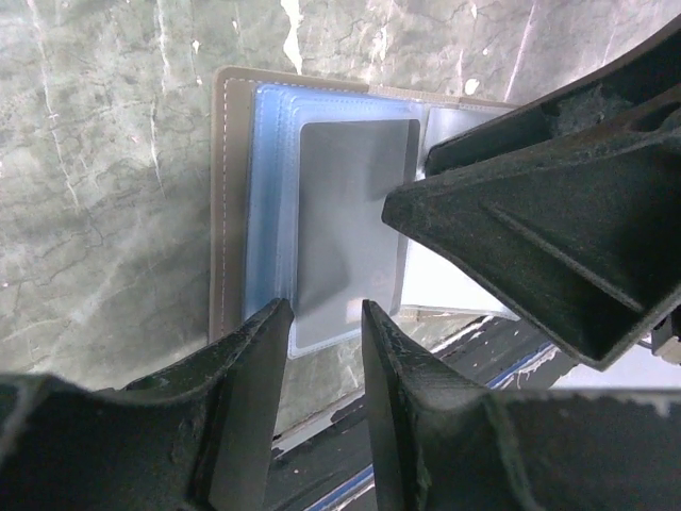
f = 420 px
The depth at pixel (149, 245) is 13.0 centimeters.
From the viewpoint of this photo, pixel (93, 367) is 13.4 centimeters away.
Depth-wise, of pixel (227, 185) and pixel (611, 269), the nearer is pixel (611, 269).
Pixel (186, 147) lies at roughly 12.6 centimeters from the camera.
Measured in 3D, the distance from pixel (227, 185) to pixel (612, 109) is 12.5 centimeters.
The photo places pixel (612, 109) at a depth of 13.0 centimeters.
Pixel (532, 133) lies at roughly 14.5 centimeters from the camera.
The distance separating pixel (93, 367) and pixel (532, 133) is roughly 16.8 centimeters.
